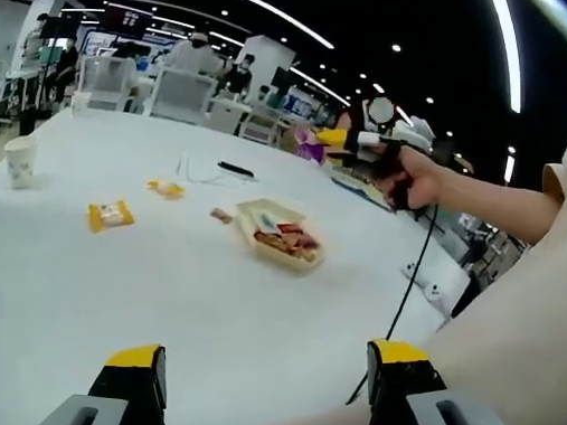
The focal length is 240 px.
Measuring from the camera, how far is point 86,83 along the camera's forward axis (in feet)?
3.85

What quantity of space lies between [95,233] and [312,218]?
0.56 metres

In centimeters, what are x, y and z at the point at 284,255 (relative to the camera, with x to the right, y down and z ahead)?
(0.2, 7.7, 42.0)

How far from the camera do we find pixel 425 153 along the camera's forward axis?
1.070 feet

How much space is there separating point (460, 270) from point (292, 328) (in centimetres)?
166.7

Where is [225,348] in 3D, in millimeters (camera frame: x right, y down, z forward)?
(-66, 159, 239)

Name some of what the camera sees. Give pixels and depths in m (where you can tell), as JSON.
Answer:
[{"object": "table", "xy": [123, 296], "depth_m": 0.224}, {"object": "paper cup", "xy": [19, 162]}, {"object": "small packet", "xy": [223, 216], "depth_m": 0.471}, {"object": "container", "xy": [280, 233], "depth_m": 0.502}]

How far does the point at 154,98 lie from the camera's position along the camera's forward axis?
56.79 inches

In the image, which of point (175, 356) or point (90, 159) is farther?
point (90, 159)

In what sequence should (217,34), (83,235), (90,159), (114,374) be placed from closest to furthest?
(114,374), (83,235), (90,159), (217,34)

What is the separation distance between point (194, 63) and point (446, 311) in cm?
251.8

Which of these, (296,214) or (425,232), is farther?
(425,232)

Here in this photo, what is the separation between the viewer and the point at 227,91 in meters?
3.61

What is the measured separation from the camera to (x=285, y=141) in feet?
15.35

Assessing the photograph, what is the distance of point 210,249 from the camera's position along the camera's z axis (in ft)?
1.24

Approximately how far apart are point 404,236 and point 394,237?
7.77 inches

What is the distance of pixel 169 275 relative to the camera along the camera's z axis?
0.948 feet

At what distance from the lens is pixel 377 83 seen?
475.5cm
